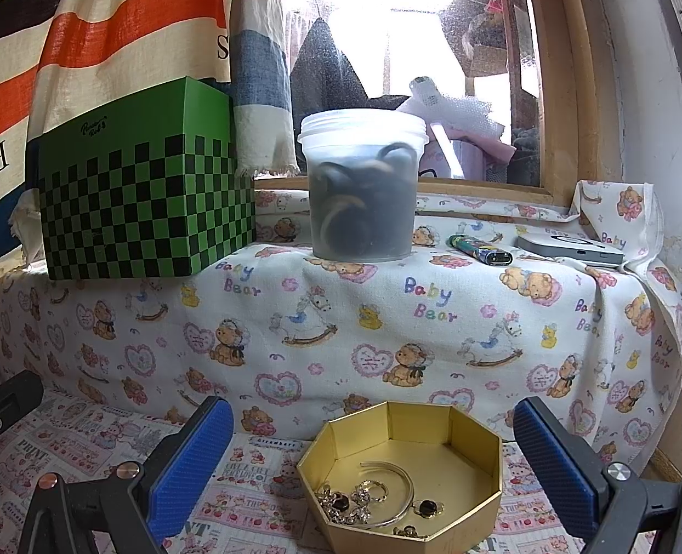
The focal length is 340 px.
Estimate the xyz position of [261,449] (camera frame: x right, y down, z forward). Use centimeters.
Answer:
(-6.6, 13.4, 23.5)

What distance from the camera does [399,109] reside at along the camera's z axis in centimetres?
39.1

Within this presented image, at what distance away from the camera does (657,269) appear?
19.2 cm

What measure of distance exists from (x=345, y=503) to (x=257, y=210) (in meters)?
0.270

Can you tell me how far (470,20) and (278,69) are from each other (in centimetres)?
106.6

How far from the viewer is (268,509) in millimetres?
177

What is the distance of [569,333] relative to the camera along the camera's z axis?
207 millimetres

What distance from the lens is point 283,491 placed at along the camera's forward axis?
0.196 m

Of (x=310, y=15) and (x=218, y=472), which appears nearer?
(x=218, y=472)

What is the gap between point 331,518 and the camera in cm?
16.5

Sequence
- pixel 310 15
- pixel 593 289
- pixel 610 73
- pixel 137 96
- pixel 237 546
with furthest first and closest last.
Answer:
pixel 310 15, pixel 610 73, pixel 593 289, pixel 137 96, pixel 237 546

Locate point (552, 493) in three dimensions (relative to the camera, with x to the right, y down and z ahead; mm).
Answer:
(55, 57, 62)

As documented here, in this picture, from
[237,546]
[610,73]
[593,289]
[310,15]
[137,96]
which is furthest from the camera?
[310,15]

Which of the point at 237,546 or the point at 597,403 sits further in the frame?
the point at 597,403

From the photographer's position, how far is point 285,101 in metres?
0.253

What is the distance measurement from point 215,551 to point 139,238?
0.206 m

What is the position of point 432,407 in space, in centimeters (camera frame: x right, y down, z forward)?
(6.6, 9.5, 22.6)

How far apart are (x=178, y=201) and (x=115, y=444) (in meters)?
0.212

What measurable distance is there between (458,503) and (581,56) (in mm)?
483

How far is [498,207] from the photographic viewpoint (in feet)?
0.991

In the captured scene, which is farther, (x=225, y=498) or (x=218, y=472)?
(x=218, y=472)

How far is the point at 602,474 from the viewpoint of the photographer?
5.0 centimetres

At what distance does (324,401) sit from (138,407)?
19.0cm
